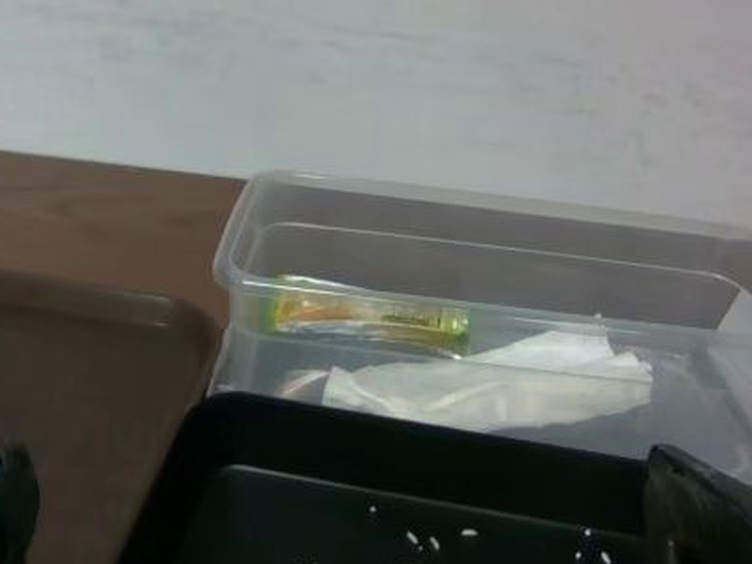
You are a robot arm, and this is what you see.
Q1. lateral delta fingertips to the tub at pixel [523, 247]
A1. 12.2 cm right

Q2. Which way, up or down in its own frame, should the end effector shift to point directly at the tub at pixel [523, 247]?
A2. down

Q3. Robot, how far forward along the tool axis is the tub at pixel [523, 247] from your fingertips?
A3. 29.1 cm

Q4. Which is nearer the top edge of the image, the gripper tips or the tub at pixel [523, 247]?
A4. the tub at pixel [523, 247]

